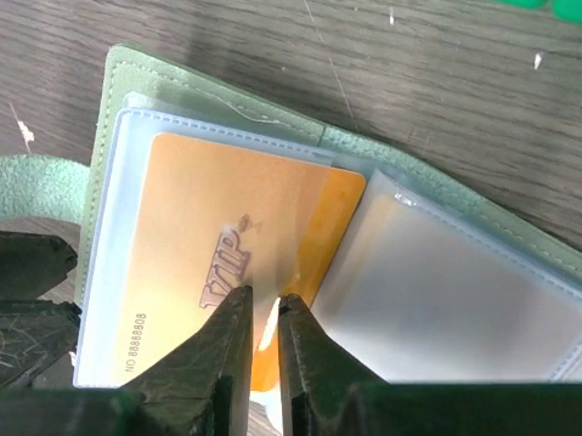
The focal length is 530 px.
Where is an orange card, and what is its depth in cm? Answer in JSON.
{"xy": [247, 210], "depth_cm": 13.9}
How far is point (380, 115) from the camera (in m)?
0.134
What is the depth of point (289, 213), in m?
0.139
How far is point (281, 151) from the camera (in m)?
0.131
